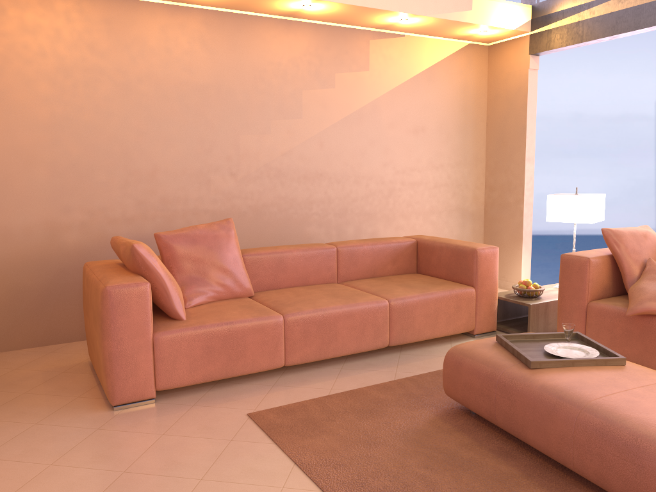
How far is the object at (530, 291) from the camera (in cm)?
427.0
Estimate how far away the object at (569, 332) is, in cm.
284.2
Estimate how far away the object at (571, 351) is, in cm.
266.5
